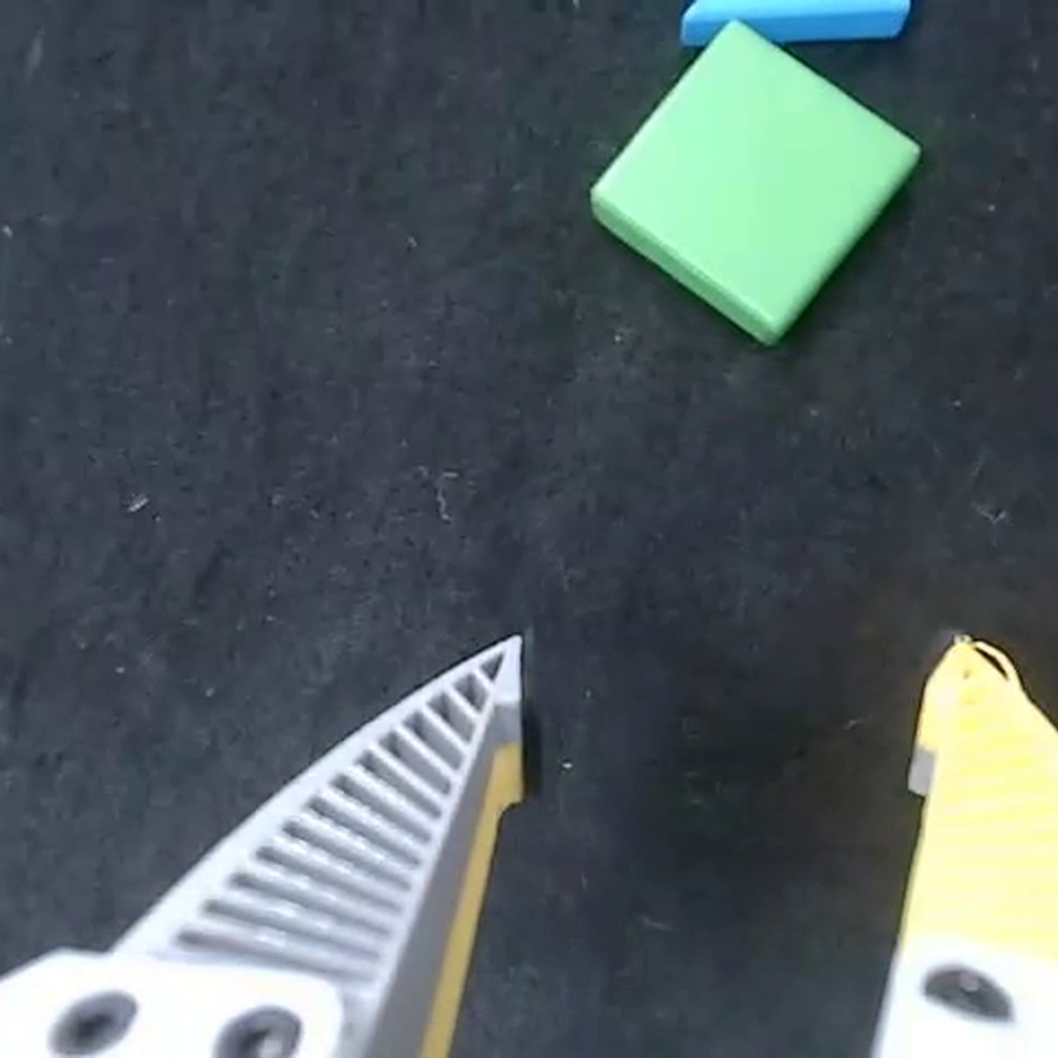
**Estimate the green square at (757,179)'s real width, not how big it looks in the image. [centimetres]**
My estimate is 3.6 cm.

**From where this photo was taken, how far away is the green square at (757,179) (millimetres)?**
It's 150 mm away.

